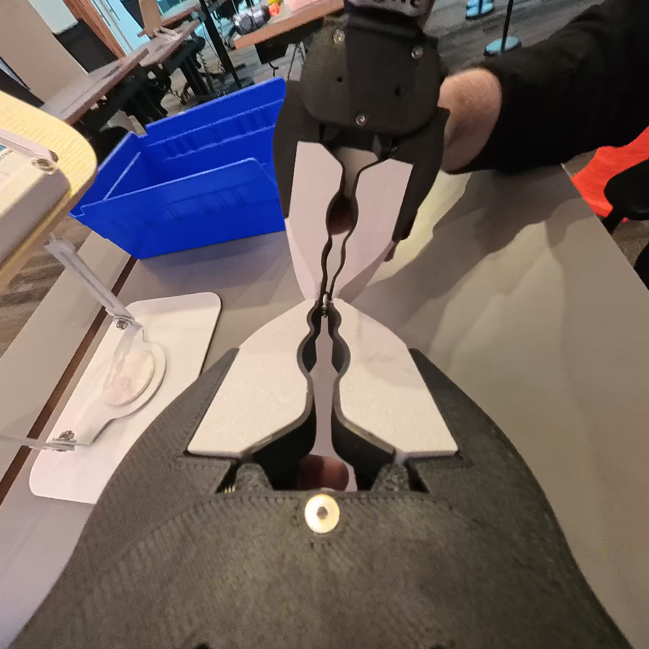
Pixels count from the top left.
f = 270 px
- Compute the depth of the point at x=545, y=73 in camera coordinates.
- 8.4 in.
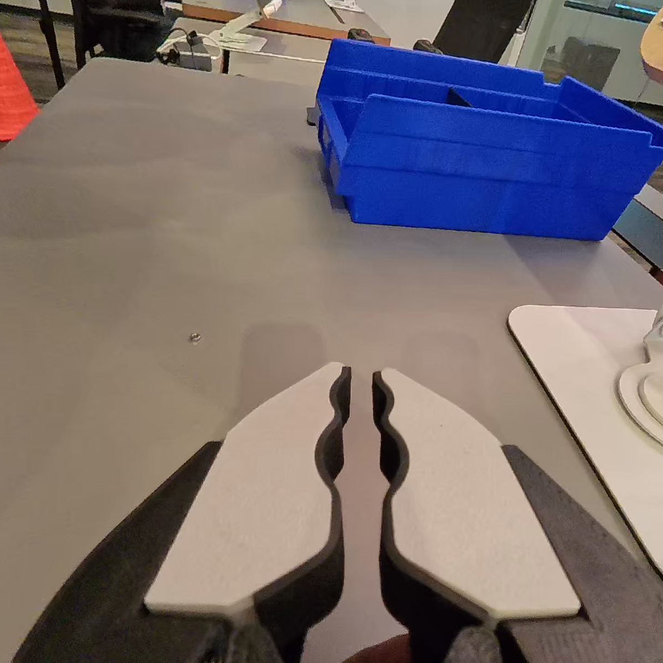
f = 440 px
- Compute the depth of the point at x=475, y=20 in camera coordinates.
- 52.9 in.
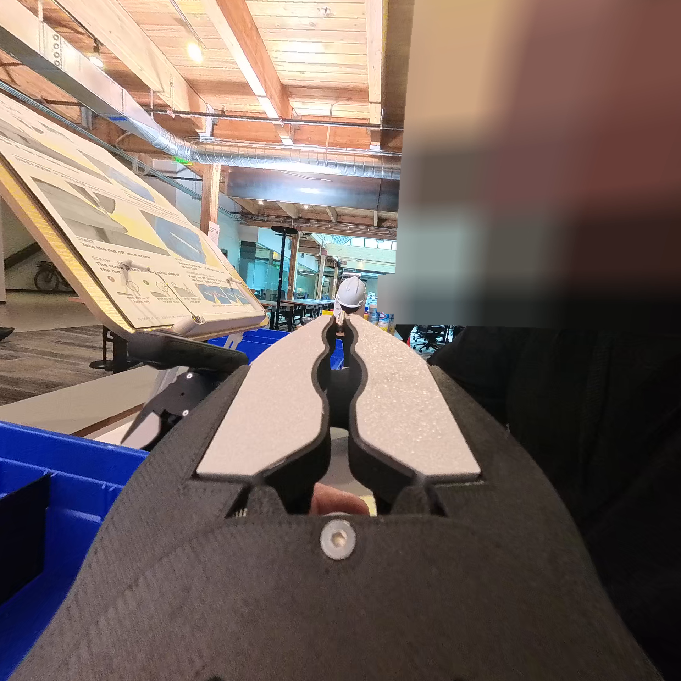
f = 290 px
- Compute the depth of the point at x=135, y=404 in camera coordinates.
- 19.1 in.
